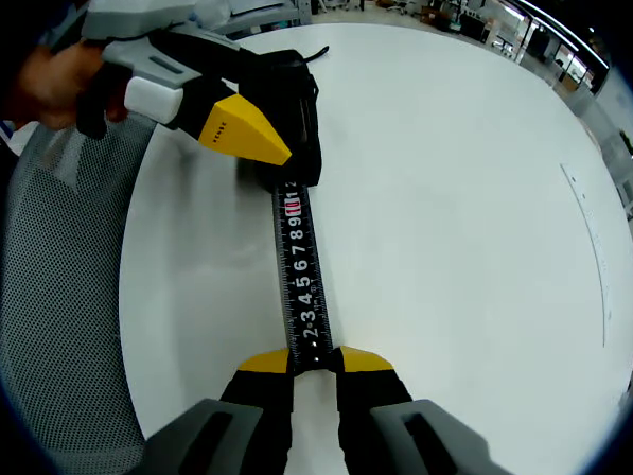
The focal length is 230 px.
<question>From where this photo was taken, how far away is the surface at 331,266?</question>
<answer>Around 5.6 inches.</answer>
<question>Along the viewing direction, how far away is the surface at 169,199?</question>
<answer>Somewhere near 6.8 inches.</answer>
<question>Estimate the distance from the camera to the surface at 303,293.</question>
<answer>The camera is 4.7 inches from the surface at 303,293.</answer>
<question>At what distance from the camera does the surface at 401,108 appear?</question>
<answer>7.7 inches, roughly.</answer>
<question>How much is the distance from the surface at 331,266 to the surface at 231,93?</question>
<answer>Estimated: 4.7 inches.</answer>
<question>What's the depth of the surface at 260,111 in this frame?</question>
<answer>4.0 inches from the camera.</answer>
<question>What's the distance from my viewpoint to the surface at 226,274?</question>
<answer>That's 5.7 inches.</answer>
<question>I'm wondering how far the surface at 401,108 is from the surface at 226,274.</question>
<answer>Around 9.0 inches.</answer>
